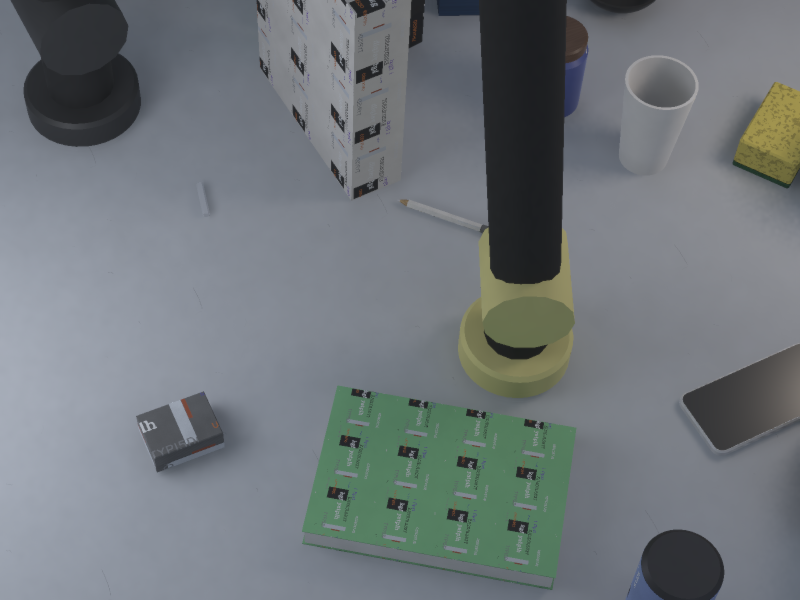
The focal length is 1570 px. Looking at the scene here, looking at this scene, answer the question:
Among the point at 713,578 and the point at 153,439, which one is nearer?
the point at 713,578

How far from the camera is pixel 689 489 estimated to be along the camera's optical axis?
141.6 centimetres

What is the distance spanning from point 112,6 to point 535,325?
1.674 feet

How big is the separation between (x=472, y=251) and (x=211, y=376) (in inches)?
11.49

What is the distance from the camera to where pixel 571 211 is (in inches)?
62.76

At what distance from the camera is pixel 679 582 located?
123.0 centimetres

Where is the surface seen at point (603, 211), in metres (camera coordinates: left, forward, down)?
(-0.207, 1.596, -0.090)

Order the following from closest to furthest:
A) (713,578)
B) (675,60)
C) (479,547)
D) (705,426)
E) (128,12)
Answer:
(713,578), (479,547), (705,426), (675,60), (128,12)

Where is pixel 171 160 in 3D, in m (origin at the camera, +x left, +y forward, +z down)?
(0.235, 1.613, -0.144)

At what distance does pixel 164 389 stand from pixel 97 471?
0.10m

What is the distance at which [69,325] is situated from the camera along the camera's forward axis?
58.75 inches

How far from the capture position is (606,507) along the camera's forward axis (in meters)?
1.40

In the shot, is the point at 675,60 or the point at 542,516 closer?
the point at 542,516

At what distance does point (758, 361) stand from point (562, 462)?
232 millimetres

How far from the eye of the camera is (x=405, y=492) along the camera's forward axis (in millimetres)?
1375

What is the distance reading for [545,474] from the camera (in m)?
1.39

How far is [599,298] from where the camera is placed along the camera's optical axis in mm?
1533
